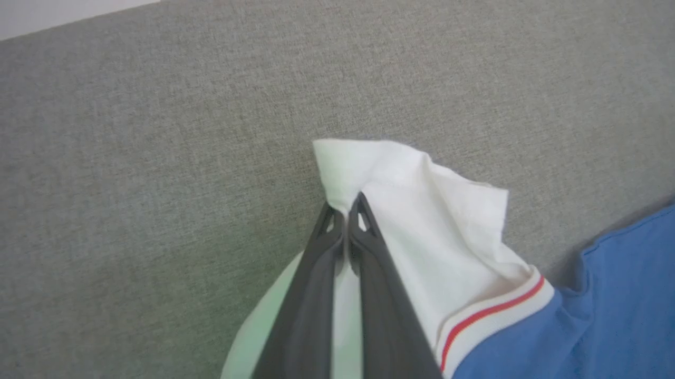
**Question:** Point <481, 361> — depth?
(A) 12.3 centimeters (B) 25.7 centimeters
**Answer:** A

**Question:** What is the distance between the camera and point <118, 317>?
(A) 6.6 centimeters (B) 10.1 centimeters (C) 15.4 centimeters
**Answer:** B

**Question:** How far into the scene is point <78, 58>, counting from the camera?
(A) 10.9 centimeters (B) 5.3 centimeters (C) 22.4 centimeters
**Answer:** A

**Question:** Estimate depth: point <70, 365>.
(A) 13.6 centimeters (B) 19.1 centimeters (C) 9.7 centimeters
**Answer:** C

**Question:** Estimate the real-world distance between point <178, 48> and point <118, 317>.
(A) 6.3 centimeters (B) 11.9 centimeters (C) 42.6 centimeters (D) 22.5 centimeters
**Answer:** B

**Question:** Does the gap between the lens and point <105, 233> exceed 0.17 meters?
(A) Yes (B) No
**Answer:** B

